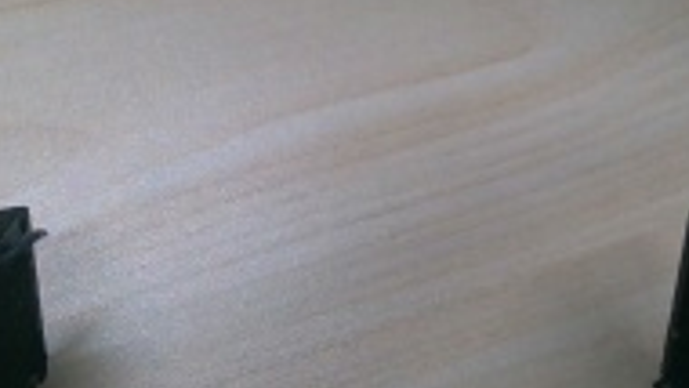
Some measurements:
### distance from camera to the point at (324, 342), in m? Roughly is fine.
approximately 0.10 m

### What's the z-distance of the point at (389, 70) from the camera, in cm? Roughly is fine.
approximately 13 cm

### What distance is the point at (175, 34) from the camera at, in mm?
approximately 129 mm

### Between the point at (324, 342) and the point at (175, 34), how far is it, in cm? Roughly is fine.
approximately 6 cm

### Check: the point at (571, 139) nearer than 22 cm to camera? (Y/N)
Y

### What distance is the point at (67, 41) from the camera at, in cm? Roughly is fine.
approximately 13 cm

